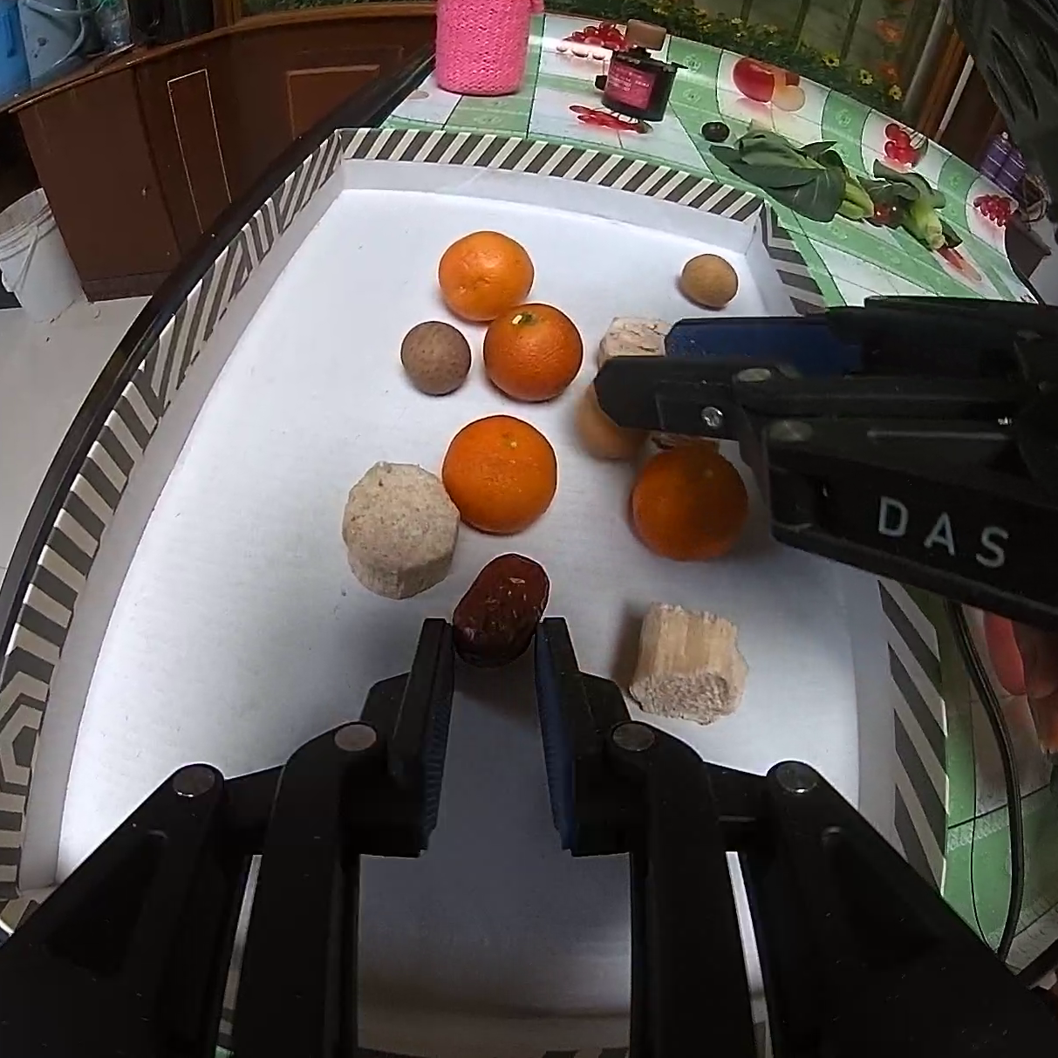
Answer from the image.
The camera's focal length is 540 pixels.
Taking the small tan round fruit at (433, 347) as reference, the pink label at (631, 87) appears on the right side in the photo.
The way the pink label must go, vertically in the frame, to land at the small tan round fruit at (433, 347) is down.
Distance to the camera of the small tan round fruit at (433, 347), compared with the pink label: closer.
